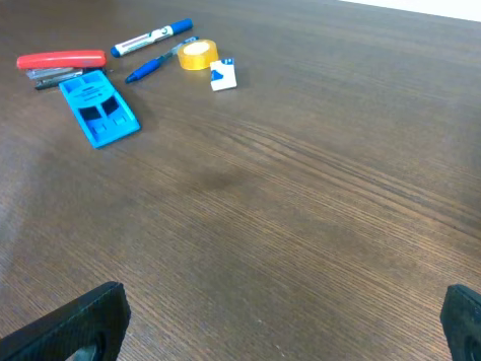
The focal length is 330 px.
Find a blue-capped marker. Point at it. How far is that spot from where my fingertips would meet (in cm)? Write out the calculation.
Where the fingertips would meet: pixel (285, 298), depth ≈ 9.5 cm
Blue-capped marker: pixel (123, 48), depth ≈ 49.6 cm
Forward = object depth - fingertip depth = 49.6 - 9.5 = 40.1 cm
Right of the fingertips ≈ -24.7 cm
Down from the fingertips ≈ -23.1 cm
Total distance = √(forward² + right² + down²) = √(40.1² + (-24.7)² + (-23.1)²) = 52.5 cm
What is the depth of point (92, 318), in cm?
7.8
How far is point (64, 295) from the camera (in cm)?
23.9
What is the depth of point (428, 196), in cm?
28.0
